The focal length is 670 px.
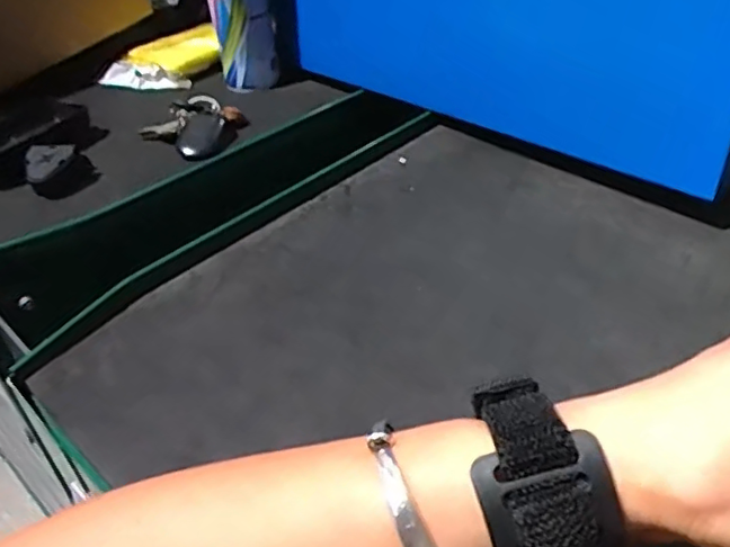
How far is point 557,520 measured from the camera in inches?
6.71

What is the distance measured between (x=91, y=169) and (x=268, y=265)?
0.681 feet

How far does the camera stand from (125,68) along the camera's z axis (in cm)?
67.6

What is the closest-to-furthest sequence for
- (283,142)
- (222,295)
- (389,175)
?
(222,295) < (389,175) < (283,142)

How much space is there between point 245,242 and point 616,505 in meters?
0.30

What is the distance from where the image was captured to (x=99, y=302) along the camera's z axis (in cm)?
37.0

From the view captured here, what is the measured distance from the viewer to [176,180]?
0.49m

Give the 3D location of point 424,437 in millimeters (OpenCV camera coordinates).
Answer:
(18, 50, 202)

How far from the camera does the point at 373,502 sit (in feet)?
0.62

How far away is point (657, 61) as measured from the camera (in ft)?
2.89

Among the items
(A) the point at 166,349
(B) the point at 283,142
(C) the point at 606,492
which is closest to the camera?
(C) the point at 606,492

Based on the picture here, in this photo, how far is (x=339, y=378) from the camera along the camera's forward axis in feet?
1.10

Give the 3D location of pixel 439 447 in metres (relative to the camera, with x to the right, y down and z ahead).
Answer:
(0.022, 0.051, 0.196)

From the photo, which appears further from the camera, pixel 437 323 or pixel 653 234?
pixel 653 234

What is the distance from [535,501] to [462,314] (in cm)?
19.7

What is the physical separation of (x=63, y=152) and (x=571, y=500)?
456mm

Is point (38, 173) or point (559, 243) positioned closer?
point (559, 243)

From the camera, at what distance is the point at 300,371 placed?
333 millimetres

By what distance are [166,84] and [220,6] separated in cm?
12.1

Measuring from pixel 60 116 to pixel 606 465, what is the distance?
52.6 centimetres

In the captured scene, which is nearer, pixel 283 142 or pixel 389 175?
pixel 389 175

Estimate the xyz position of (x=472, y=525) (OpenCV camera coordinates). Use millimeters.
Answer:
(29, 68, 181)

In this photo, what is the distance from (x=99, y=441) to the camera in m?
0.32
